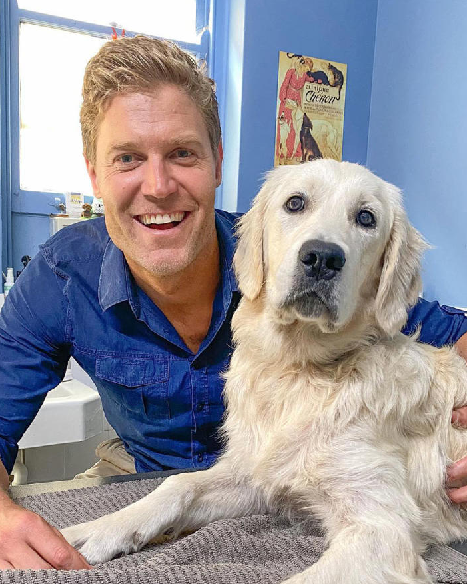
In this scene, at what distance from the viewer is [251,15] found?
287 cm

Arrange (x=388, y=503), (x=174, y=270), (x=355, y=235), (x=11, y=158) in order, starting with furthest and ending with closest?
(x=11, y=158) → (x=174, y=270) → (x=355, y=235) → (x=388, y=503)

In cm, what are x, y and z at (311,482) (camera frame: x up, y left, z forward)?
(-28, -11, 88)

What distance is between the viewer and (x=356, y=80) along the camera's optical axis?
10.5 ft

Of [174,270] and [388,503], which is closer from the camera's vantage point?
[388,503]

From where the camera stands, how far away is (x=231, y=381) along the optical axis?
1074 millimetres

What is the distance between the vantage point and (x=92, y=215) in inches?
103

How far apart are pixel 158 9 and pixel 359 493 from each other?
267 centimetres

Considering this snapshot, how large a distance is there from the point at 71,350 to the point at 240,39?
205 cm

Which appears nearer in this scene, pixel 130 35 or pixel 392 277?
pixel 392 277

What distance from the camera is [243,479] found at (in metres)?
1.00

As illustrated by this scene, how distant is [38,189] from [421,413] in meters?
2.17

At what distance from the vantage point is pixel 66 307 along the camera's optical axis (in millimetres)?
1270

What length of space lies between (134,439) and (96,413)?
66 cm

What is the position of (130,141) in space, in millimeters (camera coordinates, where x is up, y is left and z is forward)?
(281, 195, 1177)

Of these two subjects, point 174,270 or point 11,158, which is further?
point 11,158

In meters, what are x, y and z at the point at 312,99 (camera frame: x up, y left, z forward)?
(0.93, -0.38, 3.06)

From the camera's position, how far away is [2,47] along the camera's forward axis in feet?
8.34

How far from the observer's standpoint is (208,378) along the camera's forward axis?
4.16 ft

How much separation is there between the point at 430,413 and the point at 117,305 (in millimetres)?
645

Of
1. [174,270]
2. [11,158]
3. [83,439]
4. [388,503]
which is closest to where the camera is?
[388,503]

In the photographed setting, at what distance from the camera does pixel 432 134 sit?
285 centimetres

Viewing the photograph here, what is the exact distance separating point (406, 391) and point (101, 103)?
0.79m
